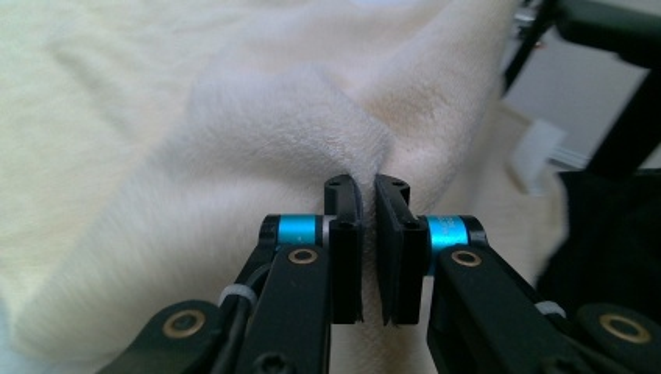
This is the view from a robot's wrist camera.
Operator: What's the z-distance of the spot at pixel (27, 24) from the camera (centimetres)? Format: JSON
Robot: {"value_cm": 30.2}
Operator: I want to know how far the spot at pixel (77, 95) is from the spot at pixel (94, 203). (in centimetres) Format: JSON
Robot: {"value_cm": 10.8}
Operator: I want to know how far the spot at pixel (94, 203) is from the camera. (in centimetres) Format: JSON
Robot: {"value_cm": 18.7}
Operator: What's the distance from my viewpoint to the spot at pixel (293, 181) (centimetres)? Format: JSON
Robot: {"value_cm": 13.8}
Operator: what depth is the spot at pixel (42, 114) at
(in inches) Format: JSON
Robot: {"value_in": 9.0}
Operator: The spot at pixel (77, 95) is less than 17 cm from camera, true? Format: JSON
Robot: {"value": false}
